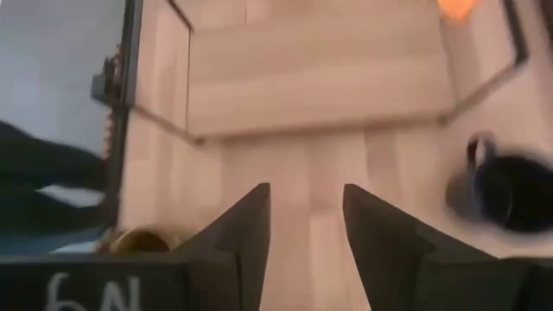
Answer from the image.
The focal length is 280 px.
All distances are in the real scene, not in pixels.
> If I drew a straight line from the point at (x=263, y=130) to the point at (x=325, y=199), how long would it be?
Around 14.1 centimetres
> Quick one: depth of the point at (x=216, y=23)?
Around 54.3 centimetres
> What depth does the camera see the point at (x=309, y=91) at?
Around 43.3 centimetres
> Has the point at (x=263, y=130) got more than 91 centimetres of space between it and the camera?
No
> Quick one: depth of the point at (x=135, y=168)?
Around 50.1 centimetres
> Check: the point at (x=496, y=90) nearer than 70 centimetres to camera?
Yes
